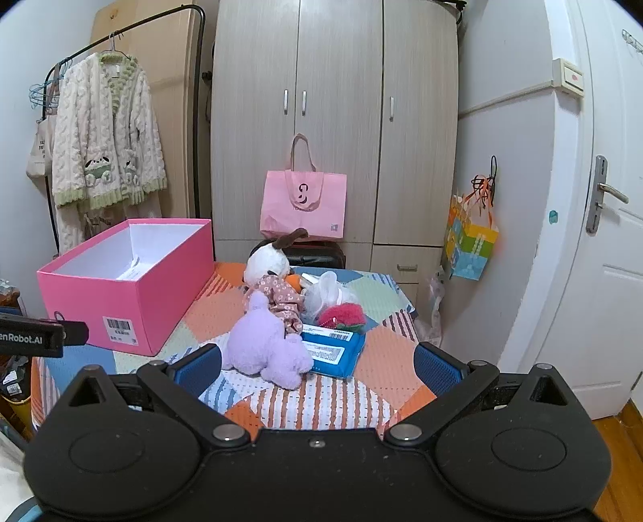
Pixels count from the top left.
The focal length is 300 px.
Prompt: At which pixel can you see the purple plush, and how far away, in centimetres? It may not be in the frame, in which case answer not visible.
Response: x=265, y=345, 31.5 cm

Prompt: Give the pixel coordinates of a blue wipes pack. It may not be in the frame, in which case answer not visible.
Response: x=334, y=349

